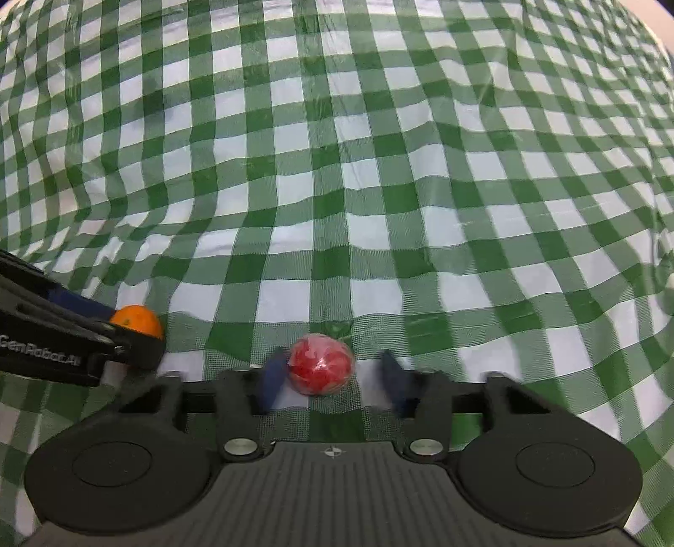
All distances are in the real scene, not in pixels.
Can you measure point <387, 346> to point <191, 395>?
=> 119 mm
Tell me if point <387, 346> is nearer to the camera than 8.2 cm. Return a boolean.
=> false
